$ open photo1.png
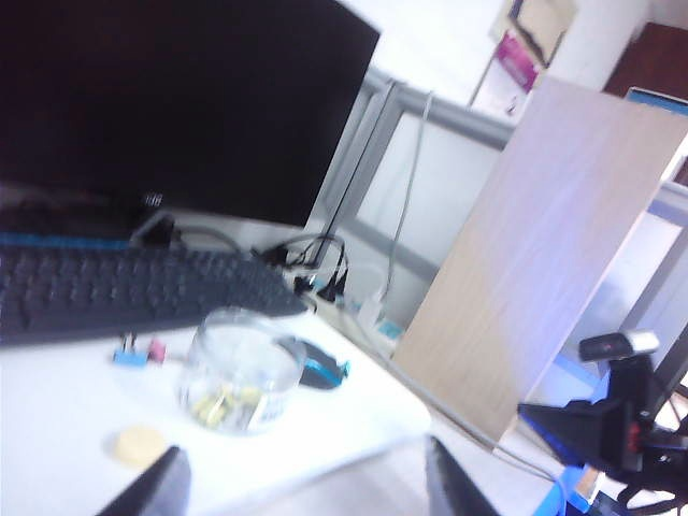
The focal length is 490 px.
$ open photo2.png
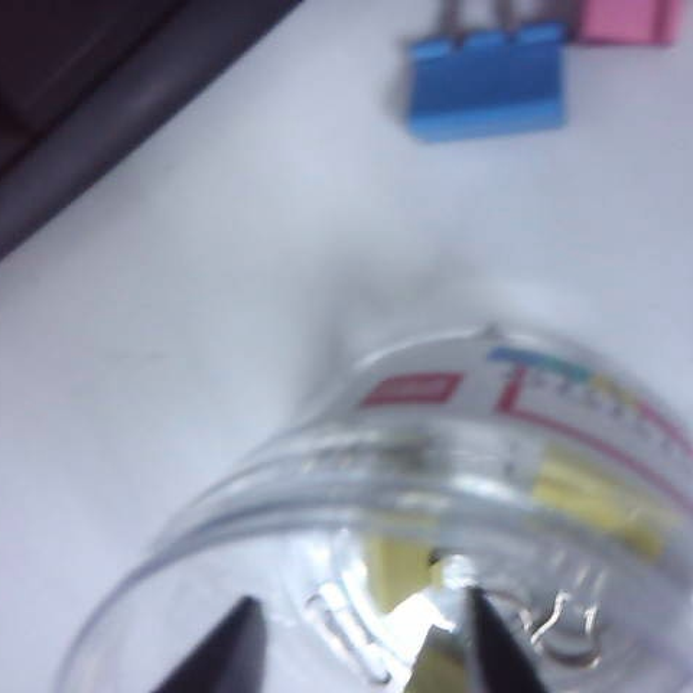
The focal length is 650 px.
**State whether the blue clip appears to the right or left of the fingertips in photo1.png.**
left

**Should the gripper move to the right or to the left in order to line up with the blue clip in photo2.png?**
right

